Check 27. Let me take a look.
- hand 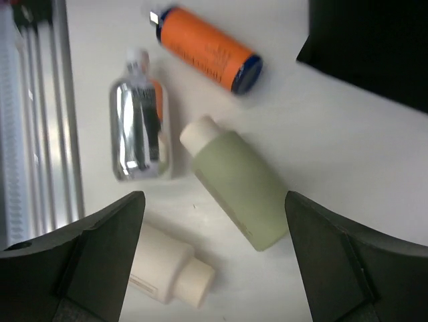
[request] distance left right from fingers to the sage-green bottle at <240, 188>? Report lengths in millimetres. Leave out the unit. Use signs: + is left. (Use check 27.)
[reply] -26
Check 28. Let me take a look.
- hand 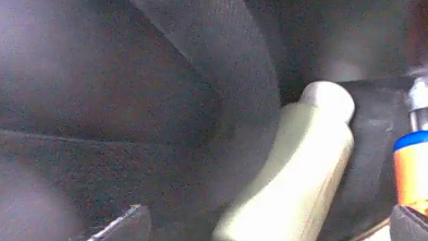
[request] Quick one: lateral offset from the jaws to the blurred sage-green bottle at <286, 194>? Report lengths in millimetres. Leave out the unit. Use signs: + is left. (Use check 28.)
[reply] -12
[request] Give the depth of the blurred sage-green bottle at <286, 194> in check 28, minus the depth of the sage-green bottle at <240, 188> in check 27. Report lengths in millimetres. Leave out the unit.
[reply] 53
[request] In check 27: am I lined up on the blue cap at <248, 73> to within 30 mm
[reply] no
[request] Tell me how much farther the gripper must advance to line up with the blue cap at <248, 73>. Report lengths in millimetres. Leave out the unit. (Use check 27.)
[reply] 190
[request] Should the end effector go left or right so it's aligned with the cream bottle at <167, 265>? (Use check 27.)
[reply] left
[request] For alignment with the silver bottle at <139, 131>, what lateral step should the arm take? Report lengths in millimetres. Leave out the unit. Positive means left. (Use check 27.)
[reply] 88
